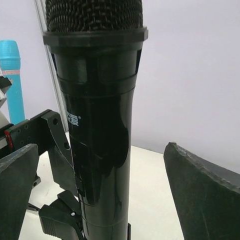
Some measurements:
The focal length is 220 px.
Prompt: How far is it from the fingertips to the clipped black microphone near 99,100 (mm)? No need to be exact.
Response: 56

